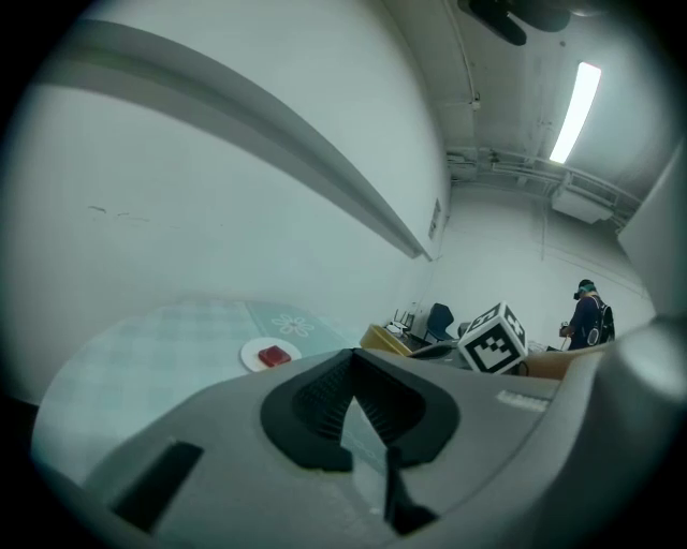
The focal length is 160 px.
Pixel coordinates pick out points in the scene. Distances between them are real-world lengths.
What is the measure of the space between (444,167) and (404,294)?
199.0 centimetres

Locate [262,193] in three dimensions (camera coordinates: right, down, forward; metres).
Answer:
(-0.337, -0.329, 0.580)

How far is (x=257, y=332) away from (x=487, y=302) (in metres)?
3.043

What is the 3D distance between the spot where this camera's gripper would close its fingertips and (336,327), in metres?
0.626

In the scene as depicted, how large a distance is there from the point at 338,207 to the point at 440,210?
2013mm

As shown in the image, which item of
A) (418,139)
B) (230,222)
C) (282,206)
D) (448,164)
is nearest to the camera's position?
(230,222)

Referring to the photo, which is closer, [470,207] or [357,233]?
[357,233]

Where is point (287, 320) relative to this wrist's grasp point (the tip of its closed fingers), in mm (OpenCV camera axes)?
(-240, 132, 504)

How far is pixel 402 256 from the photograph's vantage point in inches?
72.19

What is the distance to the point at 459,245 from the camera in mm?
2404

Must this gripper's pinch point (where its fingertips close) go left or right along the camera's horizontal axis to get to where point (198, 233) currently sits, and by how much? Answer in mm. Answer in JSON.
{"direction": "left", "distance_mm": 521}

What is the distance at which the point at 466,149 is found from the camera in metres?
1.590

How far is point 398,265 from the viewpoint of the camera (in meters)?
1.826

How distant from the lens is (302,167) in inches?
26.45

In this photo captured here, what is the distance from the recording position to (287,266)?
0.763 meters

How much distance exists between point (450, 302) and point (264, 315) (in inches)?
110.17

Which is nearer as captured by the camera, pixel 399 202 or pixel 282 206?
pixel 282 206

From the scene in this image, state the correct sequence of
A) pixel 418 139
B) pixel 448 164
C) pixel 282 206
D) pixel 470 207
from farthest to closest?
pixel 470 207, pixel 448 164, pixel 418 139, pixel 282 206

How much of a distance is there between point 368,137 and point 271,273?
85.7cm

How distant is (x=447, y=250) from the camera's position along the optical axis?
8.275 feet

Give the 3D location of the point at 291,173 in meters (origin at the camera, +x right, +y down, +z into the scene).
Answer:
(-0.242, -0.456, 0.643)

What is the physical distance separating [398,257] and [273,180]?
4.920ft

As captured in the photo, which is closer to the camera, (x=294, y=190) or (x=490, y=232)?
(x=294, y=190)

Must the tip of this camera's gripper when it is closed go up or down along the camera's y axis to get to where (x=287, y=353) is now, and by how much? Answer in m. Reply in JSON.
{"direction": "down", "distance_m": 0.166}

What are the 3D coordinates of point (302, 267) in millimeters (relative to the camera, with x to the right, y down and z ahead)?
(-226, -34, 835)

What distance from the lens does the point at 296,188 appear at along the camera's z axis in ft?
2.247

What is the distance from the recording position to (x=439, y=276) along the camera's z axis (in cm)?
256.6
